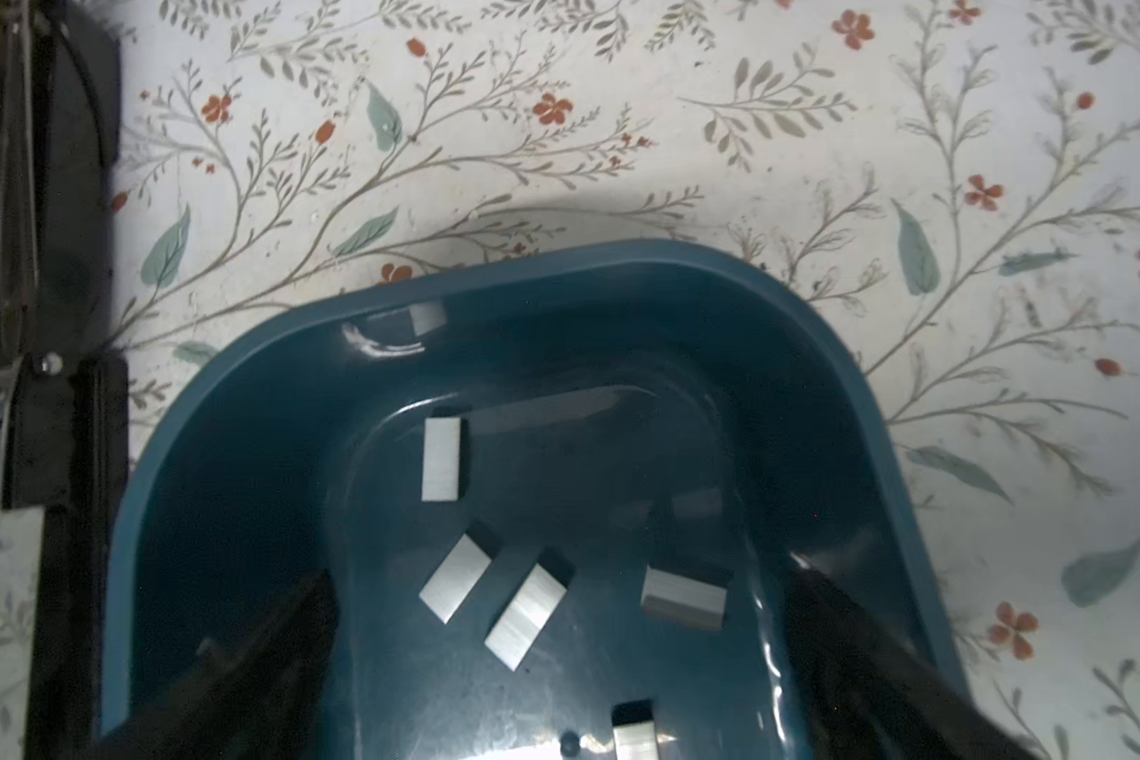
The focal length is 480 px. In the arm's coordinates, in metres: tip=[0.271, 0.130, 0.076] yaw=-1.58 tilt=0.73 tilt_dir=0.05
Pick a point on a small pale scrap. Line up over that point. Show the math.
Small pale scrap: at (513, 634)
Spot straight below the gripper: (565, 542)
Offset right in the picture ≈ -0.016 m
Offset up in the picture ≈ -0.024 m
Picture right, in the arm's axes = (cos(yaw), sin(yaw)) = (cos(-1.58), sin(-1.58)) = (-0.009, -1.000)
Picture up, in the arm's axes = (-sin(yaw), cos(yaw)) = (1.000, -0.009)
Move = offset right × picture right + offset up × picture up = -0.016 × (-0.009, -1.000) + (-0.024) × (1.000, -0.009) = (-0.024, 0.016) m
Target = tip + move = (0.271, 0.130) + (-0.024, 0.016) = (0.247, 0.146) m
Distance to move = √((-0.024)² + 0.016²) = 0.029 m
Lined up to begin with (within 0.02 m)? 0.029 ≥ 0.02, so no
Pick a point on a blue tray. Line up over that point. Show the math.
Blue tray: at (659, 396)
Spot straight below the gripper: (565, 542)
Offset right in the picture ≈ 0.033 m
Offset up in the picture ≈ 0.043 m
Picture right, in the arm's axes = (cos(yaw), sin(yaw)) = (cos(-1.58), sin(-1.58)) = (-0.009, -1.000)
Picture up, in the arm's axes = (-sin(yaw), cos(yaw)) = (1.000, -0.009)
Move = offset right × picture right + offset up × picture up = 0.033 × (-0.009, -1.000) + 0.043 × (1.000, -0.009) = (0.043, -0.033) m
Target = tip + move = (0.271, 0.130) + (0.043, -0.033) = (0.314, 0.097) m
Distance to move = √(0.043² + (-0.033)²) = 0.054 m
Lined up to begin with (within 0.02 m)? 0.054 ≥ 0.02, so no
